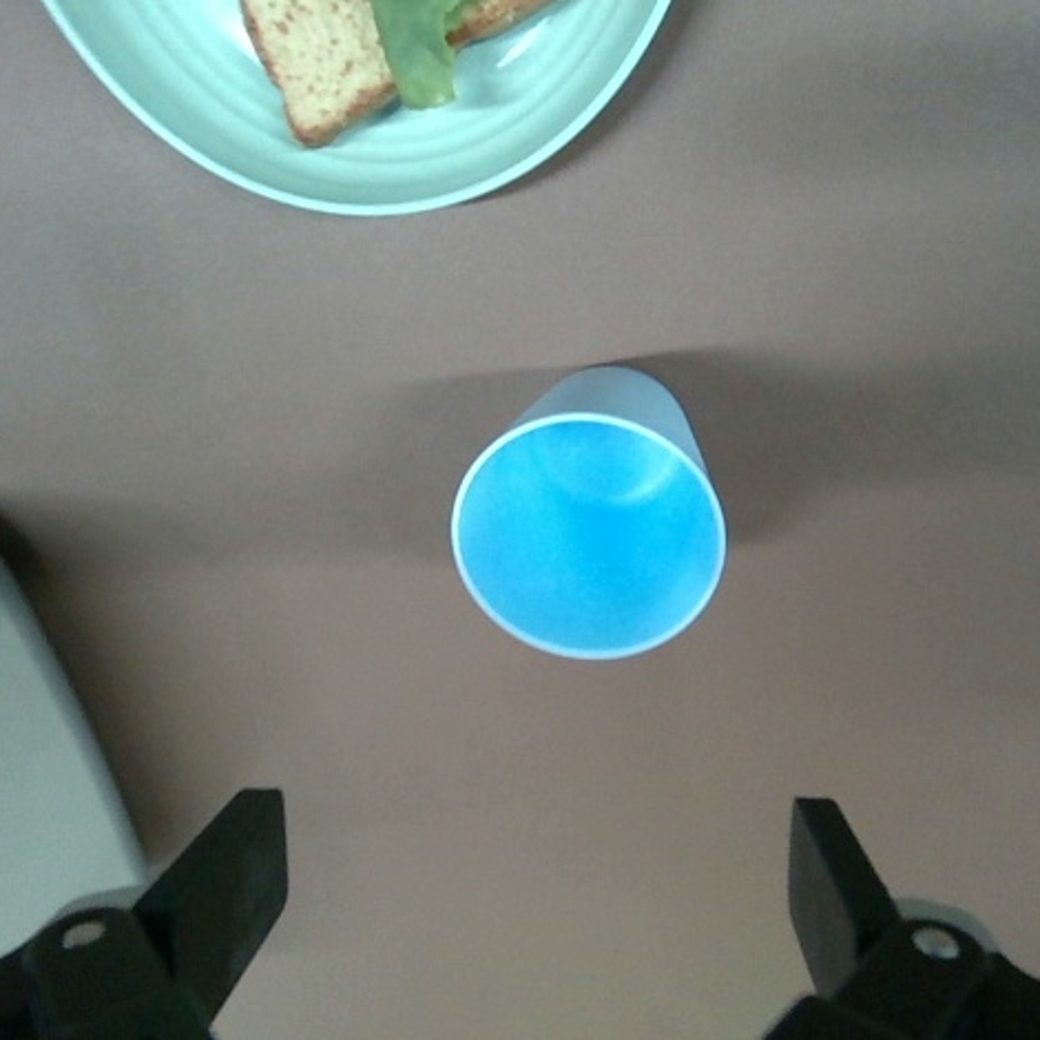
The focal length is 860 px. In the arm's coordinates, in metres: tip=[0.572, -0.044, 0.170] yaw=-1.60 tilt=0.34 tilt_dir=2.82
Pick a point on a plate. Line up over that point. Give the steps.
Plate: at (167, 43)
Going straight down, the gripper lands at: (611, 496)
Gap right in the picture: about -0.133 m
Gap up in the picture: about 0.153 m
Picture right, in the arm's axes = (cos(yaw), sin(yaw)) = (cos(-1.60), sin(-1.60)) = (-0.029, -1.000)
Picture up, in the arm's axes = (-sin(yaw), cos(yaw)) = (1.000, -0.029)
Move = gap right * picture right + gap up * picture up = -0.133 * (-0.029, -1.000) + 0.153 * (1.000, -0.029) = (0.157, 0.129) m
Goal = tip + move = (0.572, -0.044) + (0.157, 0.129) = (0.729, 0.085) m
Length of the move = sqrt(0.157^2 + 0.129^2) = 0.203 m
Already lined up (within 0.02 m)? 0.203 >= 0.02, so no
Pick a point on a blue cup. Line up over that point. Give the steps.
Blue cup: at (589, 518)
Going straight down, the gripper lands at: (611, 496)
Gap right in the picture: about -0.007 m
Gap up in the picture: about -0.005 m
Picture right, in the arm's axes = (cos(yaw), sin(yaw)) = (cos(-1.60), sin(-1.60)) = (-0.029, -1.000)
Picture up, in the arm's axes = (-sin(yaw), cos(yaw)) = (1.000, -0.029)
Move = gap right * picture right + gap up * picture up = -0.007 * (-0.029, -1.000) + (-0.005) * (1.000, -0.029) = (-0.005, 0.007) m
Goal = tip + move = (0.572, -0.044) + (-0.005, 0.007) = (0.567, -0.037) m
Length of the move = sqrt((-0.005)^2 + 0.007^2) = 0.009 m
Already lined up (within 0.02 m)? 0.009 < 0.02, so yes
